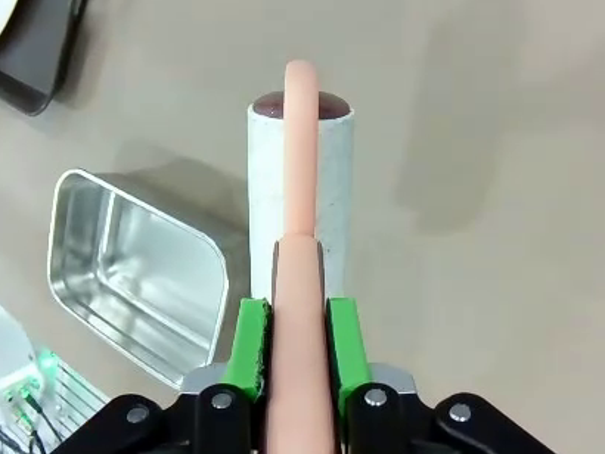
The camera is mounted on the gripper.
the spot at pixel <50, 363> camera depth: 78.3 centimetres
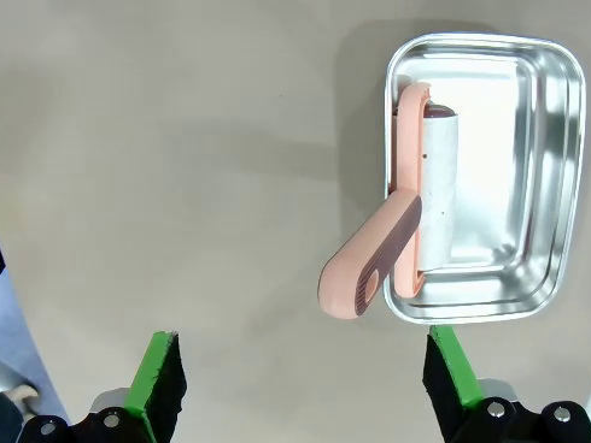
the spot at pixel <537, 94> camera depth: 26.5 centimetres
